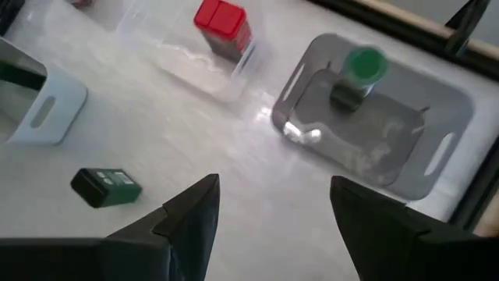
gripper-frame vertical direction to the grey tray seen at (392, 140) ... Down.
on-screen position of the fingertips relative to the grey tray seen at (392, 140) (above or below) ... Below.
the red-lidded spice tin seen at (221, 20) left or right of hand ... Left.
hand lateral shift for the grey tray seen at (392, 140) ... Right: 186mm.
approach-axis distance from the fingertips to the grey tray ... 238mm.
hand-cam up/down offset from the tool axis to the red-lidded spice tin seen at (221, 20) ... Up: 89mm.
